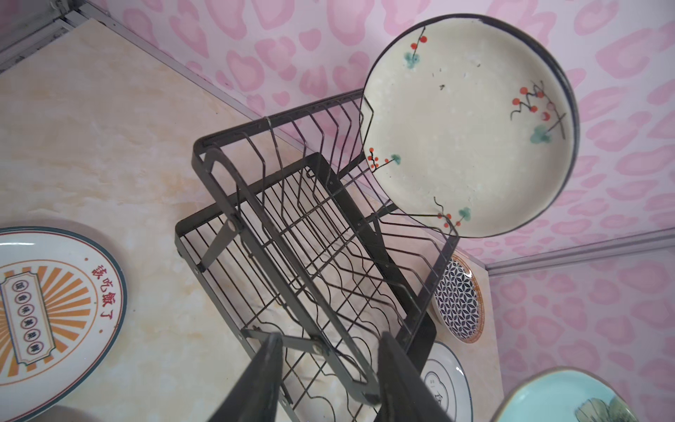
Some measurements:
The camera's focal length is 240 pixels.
The gap between the jaw tips and the cream plate located at 62,279 is about 34.9 cm.
